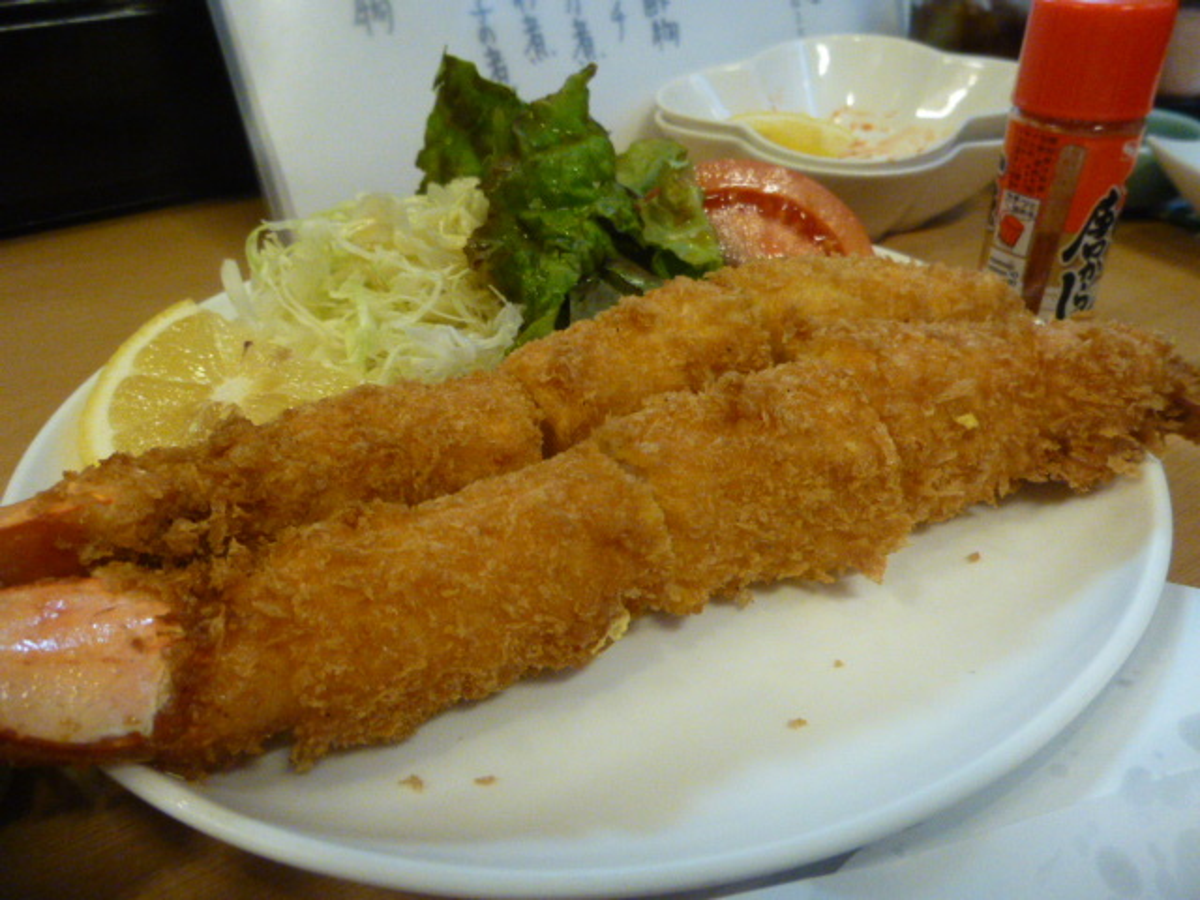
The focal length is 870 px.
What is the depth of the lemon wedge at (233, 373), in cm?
19.5
